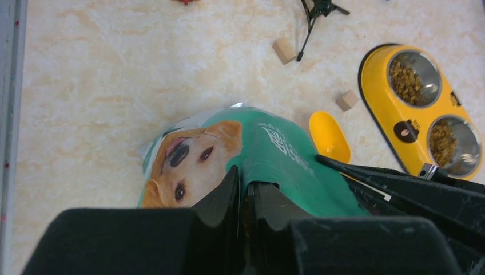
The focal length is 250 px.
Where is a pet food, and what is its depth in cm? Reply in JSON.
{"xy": [443, 143], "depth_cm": 56.0}
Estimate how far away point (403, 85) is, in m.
0.57
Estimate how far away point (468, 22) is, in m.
0.66
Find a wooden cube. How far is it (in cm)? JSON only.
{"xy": [283, 48], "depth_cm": 52.5}
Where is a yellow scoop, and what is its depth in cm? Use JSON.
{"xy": [325, 131], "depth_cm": 48.8}
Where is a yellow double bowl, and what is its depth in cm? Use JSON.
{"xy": [406, 120], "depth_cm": 52.7}
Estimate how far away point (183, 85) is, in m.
0.50
